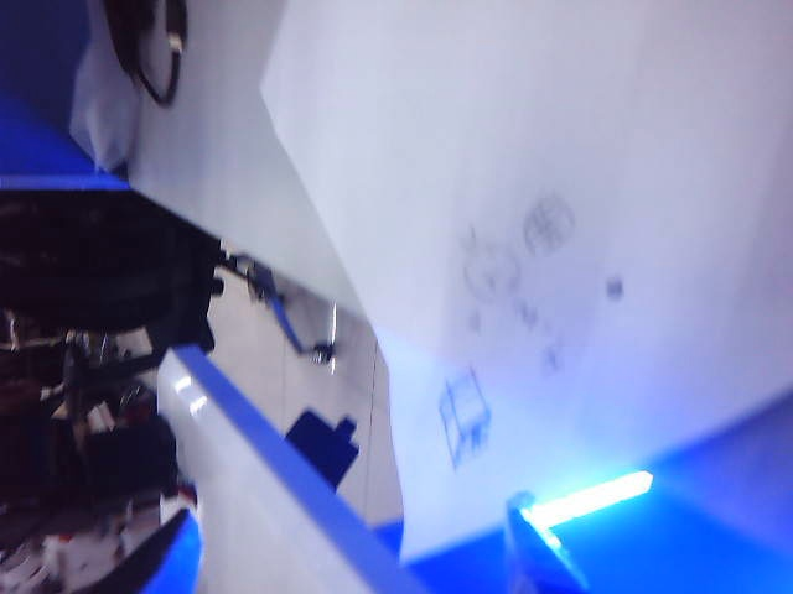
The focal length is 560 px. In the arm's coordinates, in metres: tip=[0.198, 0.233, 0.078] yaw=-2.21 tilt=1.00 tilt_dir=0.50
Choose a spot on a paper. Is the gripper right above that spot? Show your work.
Paper: pixel (549, 185)
Spot straight below the gripper: (582, 431)
Gap right in the image ≈ -0.014 m
Gap up in the image ≈ 0.056 m
Image right, in the arm's axes = (cos(yaw), sin(yaw)) = (cos(-2.21), sin(-2.21)) = (-0.597, -0.803)
Image up, in the arm's axes = (-sin(yaw), cos(yaw)) = (0.803, -0.597)
Move = gap right * image right + gap up * image up = -0.014 * (-0.597, -0.803) + 0.056 * (0.803, -0.597) = (0.053, -0.022) m
New position = tip + move = (0.198, 0.233) + (0.053, -0.022) = (0.251, 0.211) m
Length of the move = sqrt(0.053^2 + (-0.022)^2) = 0.057 m
Lined up (within 0.02 m)? 0.057 >= 0.02, so no
